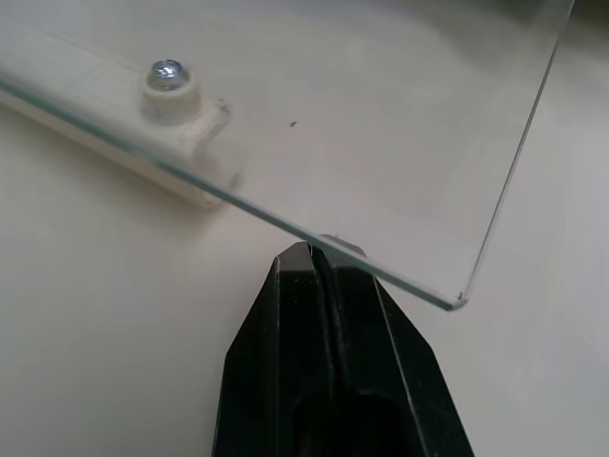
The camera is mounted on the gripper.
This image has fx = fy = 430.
From the lens, the spot at column 181, row 259 is about 103 mm away.
The spot at column 185, row 109 lies at roughly 94 mm from the camera.
In this image, the depth of the spot at column 149, row 110 is roughly 97 mm.
